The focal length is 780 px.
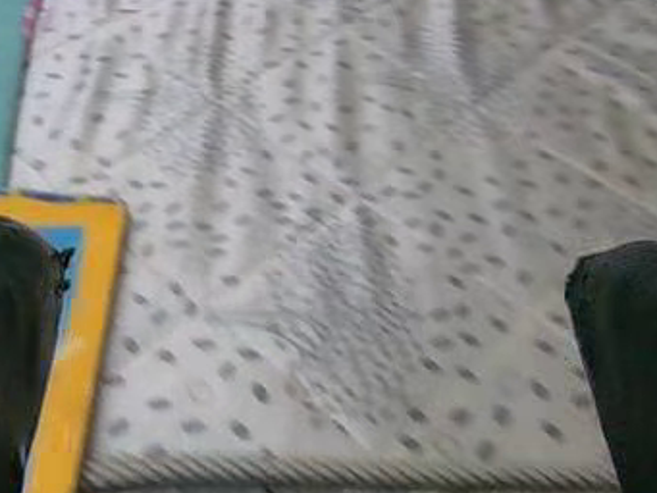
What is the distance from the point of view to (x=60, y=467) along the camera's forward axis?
0.262 m

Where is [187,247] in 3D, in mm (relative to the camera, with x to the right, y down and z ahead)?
(-63, 0, 348)

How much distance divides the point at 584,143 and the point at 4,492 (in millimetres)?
392

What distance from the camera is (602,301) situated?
0.322 ft

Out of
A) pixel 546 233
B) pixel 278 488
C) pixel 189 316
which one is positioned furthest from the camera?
pixel 546 233

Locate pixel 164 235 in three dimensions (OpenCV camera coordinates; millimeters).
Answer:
(-74, -5, 350)

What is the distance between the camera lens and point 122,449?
0.283m

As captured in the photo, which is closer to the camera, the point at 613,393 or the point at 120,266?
the point at 613,393

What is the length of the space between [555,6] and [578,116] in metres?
0.110

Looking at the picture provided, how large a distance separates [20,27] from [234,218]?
0.190 metres

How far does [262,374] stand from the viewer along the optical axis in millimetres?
311

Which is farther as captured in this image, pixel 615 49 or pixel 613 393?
pixel 615 49

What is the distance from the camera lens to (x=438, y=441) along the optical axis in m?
0.303

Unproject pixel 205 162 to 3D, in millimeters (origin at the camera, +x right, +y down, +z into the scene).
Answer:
(-61, -41, 384)

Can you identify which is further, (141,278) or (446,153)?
(446,153)

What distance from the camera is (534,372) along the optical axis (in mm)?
329

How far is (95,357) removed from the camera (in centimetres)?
29.5

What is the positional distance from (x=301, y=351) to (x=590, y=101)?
23.8 cm

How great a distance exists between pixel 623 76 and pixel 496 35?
3.01 inches

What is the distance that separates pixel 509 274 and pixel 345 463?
0.121 metres

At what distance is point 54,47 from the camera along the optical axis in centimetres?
43.0

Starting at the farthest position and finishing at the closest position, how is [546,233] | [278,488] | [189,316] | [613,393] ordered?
[546,233]
[189,316]
[278,488]
[613,393]

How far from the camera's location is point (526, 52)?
474mm
